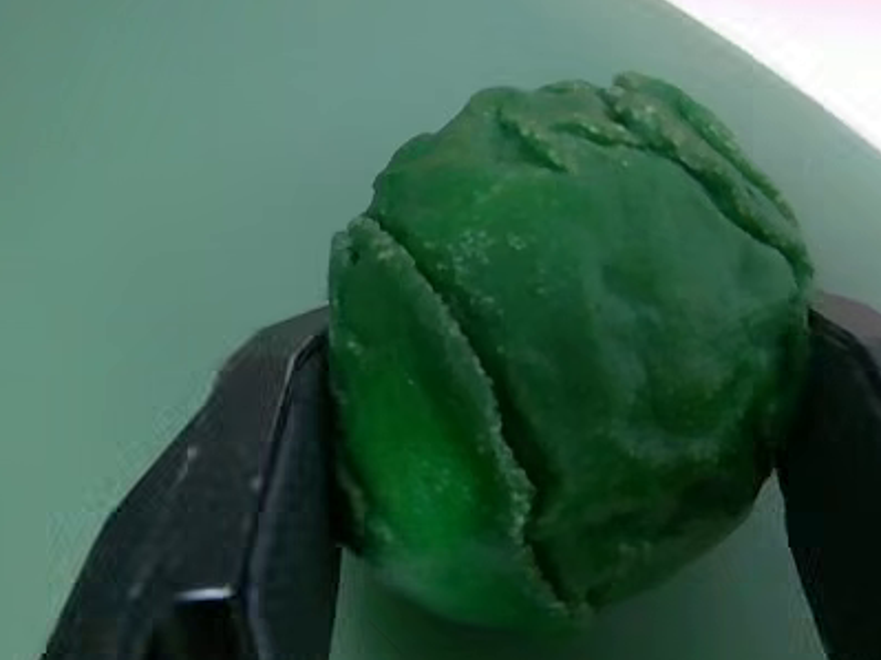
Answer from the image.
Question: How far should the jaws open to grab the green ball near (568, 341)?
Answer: 4.4 cm

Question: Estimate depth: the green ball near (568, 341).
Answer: I'd say 7.0 cm.

